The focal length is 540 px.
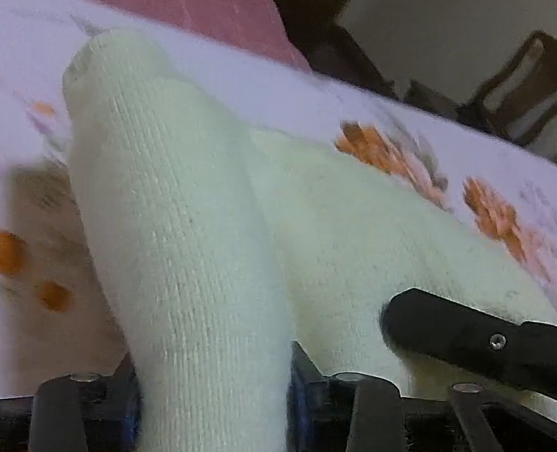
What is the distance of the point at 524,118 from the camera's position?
2252 mm

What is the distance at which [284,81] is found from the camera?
481 mm

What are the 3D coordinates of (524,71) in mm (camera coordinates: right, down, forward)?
(1166, -715, 2282)

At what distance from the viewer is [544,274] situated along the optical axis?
50.8 centimetres

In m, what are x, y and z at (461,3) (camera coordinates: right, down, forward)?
(1.046, -1.228, 2.735)

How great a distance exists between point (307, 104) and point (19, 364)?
35.1 cm

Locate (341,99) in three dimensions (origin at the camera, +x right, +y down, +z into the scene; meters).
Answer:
(0.063, -0.123, 0.516)

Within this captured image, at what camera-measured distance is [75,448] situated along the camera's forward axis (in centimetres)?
7.4

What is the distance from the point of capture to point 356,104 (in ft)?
1.73

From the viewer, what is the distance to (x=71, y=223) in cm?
24.2

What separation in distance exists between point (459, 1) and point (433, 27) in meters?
0.23

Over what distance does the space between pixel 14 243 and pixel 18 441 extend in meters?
0.15

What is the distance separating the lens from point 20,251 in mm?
214

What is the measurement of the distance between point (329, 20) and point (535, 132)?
172.2cm

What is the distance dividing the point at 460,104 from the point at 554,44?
25.01 inches

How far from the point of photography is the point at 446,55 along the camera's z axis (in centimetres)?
281.0

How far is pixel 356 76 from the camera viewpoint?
3.14 m
